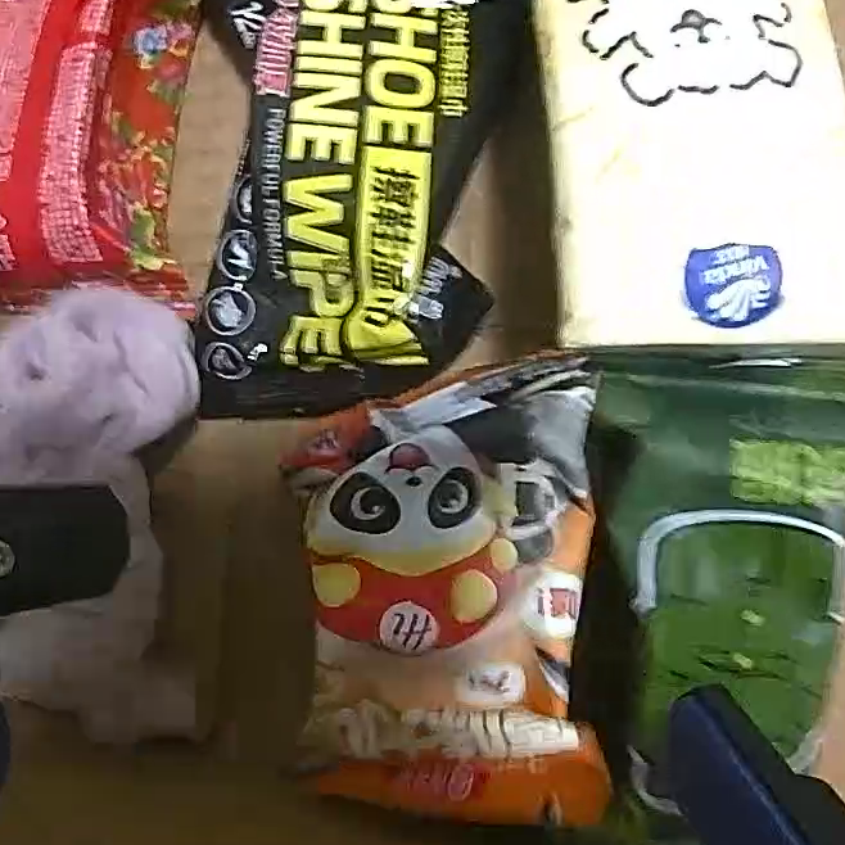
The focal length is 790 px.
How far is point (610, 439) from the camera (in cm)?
13.9
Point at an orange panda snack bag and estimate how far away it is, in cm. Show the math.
Pixel: (450, 527)
Edges: (315, 601), (580, 591)
Span in pixels = sqrt((580 - 315)**2 + (601 - 591)**2) = 265 px
True span ~ 5.3 cm
Distance = focal length * true span / span in pixels = 790 * 5.3 / 265 = 15.8 cm
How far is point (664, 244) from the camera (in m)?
0.127
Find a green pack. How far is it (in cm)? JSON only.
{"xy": [727, 469], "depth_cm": 12.9}
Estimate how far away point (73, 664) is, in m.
0.175
